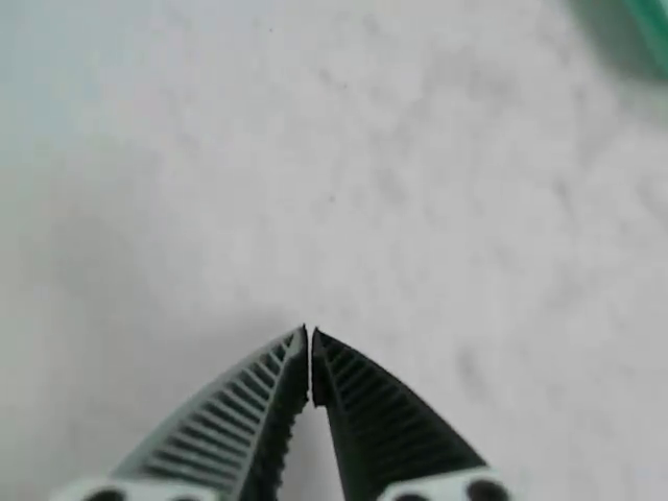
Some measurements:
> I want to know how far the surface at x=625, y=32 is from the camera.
The camera is 6.2 inches from the surface at x=625, y=32.
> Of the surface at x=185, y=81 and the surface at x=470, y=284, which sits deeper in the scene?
The surface at x=185, y=81 is farther.
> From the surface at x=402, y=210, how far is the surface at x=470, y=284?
approx 1.3 inches
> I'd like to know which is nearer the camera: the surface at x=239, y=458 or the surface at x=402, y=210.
The surface at x=239, y=458 is nearer the lens.
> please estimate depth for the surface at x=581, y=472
It's about 5.6 inches away.
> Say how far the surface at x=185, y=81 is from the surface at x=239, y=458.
approx 5.9 inches
